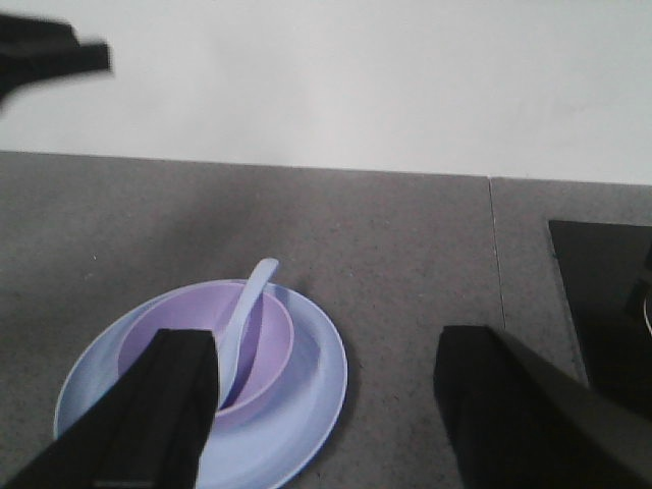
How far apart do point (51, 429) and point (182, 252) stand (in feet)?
0.768

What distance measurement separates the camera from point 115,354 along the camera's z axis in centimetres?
44.2

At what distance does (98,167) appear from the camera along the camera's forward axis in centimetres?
78.2

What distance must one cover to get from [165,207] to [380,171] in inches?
11.88

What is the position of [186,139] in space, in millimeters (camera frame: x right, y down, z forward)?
(-209, -139, 762)

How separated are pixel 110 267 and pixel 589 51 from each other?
599 millimetres

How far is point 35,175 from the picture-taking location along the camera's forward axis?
771mm

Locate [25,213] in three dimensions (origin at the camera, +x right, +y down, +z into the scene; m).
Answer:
(-0.402, -0.024, 0.682)

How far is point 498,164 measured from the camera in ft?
2.244

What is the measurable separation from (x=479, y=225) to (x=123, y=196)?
47.6 cm

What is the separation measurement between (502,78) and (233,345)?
45.2 cm

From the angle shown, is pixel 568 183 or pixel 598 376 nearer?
pixel 598 376

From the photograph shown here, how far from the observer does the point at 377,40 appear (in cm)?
62.3

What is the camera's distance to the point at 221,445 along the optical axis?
0.378 m

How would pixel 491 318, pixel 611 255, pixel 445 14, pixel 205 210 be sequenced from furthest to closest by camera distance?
pixel 205 210, pixel 445 14, pixel 611 255, pixel 491 318

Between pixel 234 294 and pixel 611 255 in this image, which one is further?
pixel 611 255

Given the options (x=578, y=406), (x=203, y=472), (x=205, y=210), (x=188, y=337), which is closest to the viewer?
(x=578, y=406)

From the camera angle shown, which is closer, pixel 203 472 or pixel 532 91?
pixel 203 472

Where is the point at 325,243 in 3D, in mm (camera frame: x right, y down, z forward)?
(0, 16, 588)

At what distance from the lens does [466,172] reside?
0.700 metres

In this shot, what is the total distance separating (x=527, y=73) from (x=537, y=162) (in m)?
0.122

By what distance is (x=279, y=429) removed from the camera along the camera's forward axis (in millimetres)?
388

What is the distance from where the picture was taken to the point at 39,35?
31.3 centimetres
